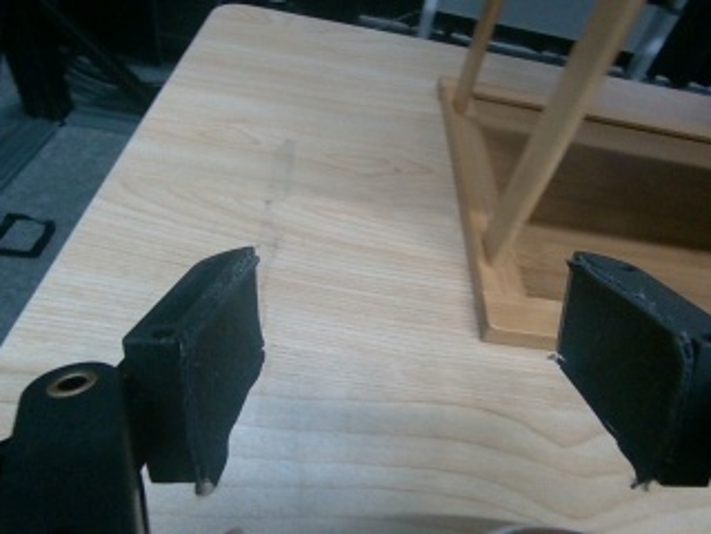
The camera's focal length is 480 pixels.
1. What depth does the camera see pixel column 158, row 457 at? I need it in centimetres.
7.3 centimetres.
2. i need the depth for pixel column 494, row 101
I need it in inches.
13.5 inches or so.
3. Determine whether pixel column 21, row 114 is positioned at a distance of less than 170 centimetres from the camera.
Yes.
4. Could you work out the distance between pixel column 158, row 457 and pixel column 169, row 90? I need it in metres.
I get 0.277 metres.
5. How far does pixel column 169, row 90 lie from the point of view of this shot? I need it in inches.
It's about 11.7 inches away.
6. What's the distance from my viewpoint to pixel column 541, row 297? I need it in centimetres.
Around 21.9 centimetres.
